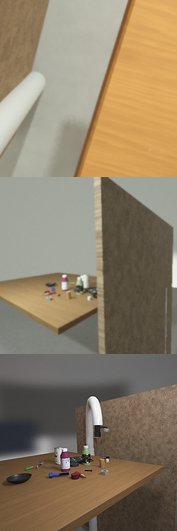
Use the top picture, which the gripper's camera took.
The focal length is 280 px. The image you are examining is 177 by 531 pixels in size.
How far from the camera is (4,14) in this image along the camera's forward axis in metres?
0.586

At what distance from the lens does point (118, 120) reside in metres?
0.208

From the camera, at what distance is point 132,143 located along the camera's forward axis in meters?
0.213

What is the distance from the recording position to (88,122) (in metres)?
1.211

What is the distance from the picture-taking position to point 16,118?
0.752 metres

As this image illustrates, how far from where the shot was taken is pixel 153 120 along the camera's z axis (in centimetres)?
20.7
